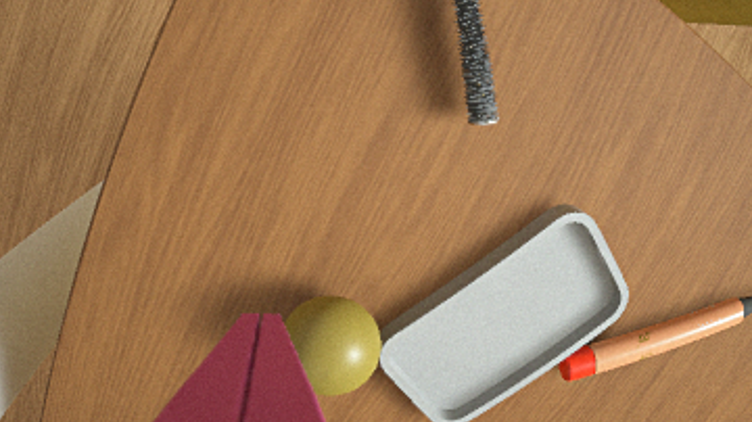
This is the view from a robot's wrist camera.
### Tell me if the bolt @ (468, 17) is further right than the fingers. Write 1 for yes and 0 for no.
1

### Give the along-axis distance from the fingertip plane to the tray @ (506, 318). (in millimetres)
Roughly 73 millimetres ahead of the tips.

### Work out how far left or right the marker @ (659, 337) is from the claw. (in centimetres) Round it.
It comes to 18 centimetres right.

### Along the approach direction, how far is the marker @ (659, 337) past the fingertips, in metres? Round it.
About 0.06 metres along the axis.

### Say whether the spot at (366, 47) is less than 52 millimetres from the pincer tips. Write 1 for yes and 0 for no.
0

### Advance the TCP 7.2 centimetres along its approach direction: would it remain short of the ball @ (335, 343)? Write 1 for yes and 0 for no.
0

